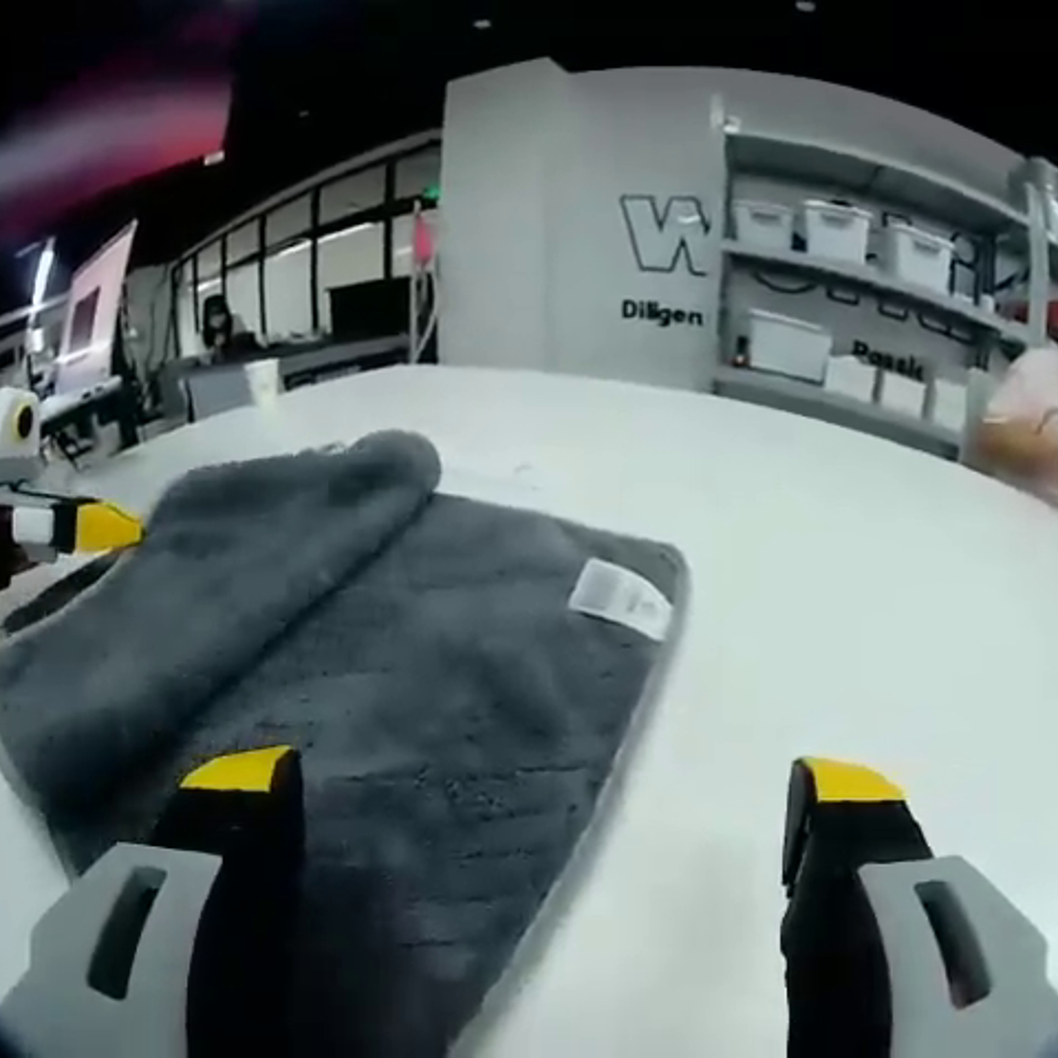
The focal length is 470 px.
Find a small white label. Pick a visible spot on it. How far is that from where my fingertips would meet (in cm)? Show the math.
Where the fingertips would meet: at (569, 739), depth ≈ 12.8 cm
Small white label: at (609, 594), depth ≈ 23.2 cm
Ahead = object depth − fingertip depth = 23.2 − 12.8 = 10.4 cm
Right of the fingertips ≈ 2.8 cm
Down from the fingertips ≈ -3.3 cm
Total distance = √(ahead² + right² + down²) = √(10.4² + 2.8² + (-3.3)²) = 11.3 cm
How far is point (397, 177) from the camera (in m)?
2.845
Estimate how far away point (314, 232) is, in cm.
340.5
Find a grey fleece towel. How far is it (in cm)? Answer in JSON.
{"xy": [360, 618], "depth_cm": 21.7}
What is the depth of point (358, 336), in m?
2.585
